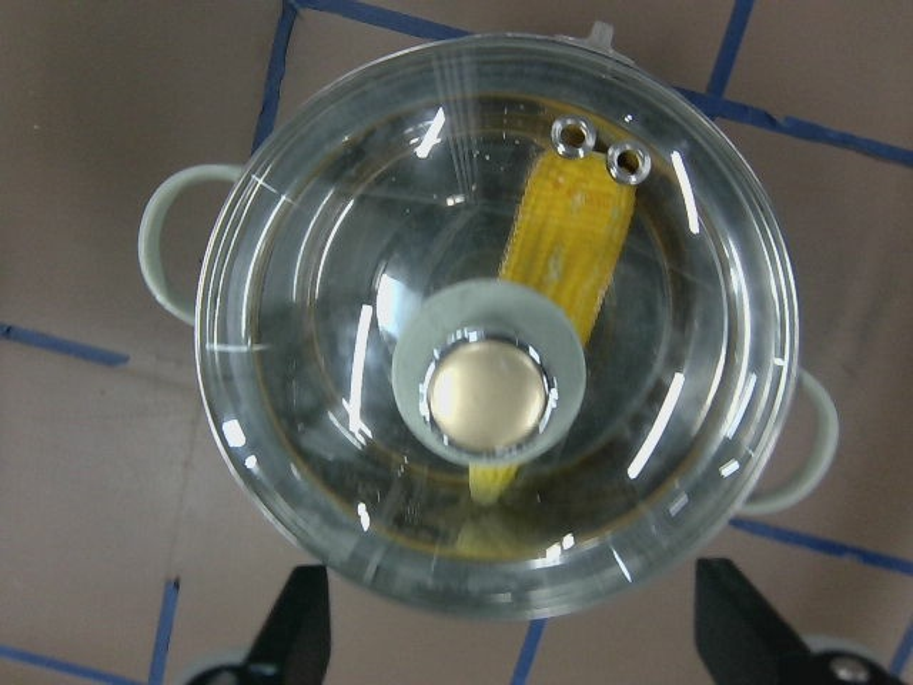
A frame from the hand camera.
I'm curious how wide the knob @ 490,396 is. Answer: roughly 66 millimetres
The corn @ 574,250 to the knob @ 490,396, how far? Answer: roughly 118 millimetres
